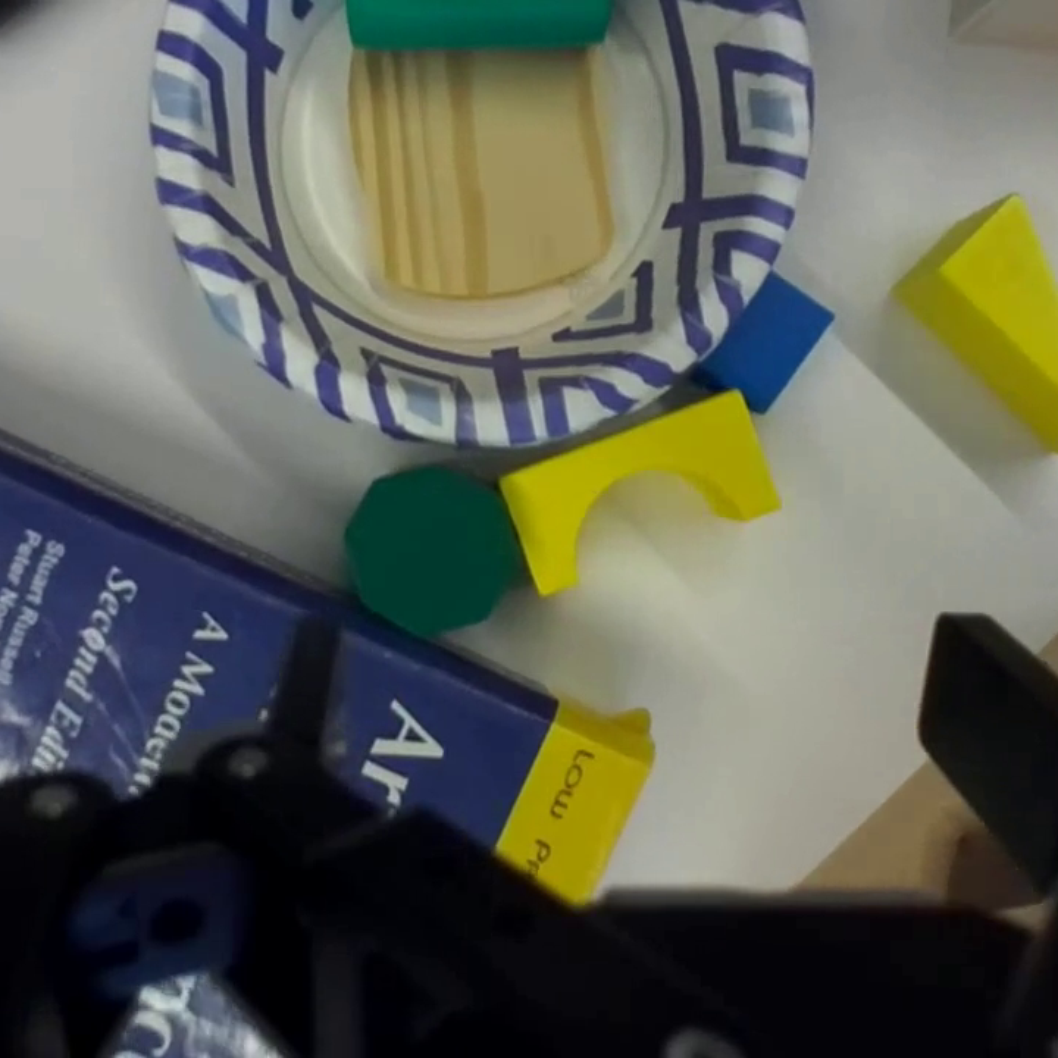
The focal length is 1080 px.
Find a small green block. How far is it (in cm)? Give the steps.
Position in the image: (429, 541)
Endpoints: (404, 470), (457, 628)
Apparent span = √((457 − 404)² + (628 − 470)²) = 167 px
Actual span ≈ 3.9 cm
Distance from the camera = focal length × actual span ÷ apparent span = 1080 × 3.9 ÷ 167 = 25.2 cm
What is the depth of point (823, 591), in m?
0.284
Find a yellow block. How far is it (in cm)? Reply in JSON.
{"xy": [979, 291], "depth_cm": 24.9}
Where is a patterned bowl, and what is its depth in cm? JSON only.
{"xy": [501, 372], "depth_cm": 26.2}
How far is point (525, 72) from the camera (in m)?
0.272
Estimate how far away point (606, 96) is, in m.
0.273
